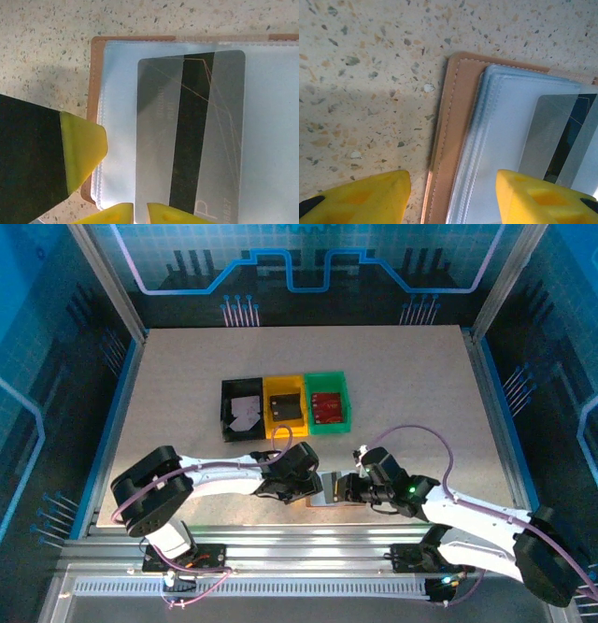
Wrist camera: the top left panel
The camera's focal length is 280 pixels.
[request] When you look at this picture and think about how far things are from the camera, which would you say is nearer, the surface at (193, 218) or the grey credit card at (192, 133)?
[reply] the surface at (193, 218)
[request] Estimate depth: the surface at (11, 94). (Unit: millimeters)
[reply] 241 mm
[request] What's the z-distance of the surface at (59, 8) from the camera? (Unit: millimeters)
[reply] 196 mm
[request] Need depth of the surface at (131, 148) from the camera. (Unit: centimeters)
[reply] 14.6 cm
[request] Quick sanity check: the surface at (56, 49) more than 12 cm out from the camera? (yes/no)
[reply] yes
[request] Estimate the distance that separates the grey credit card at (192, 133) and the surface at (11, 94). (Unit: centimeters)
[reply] 18.8 cm
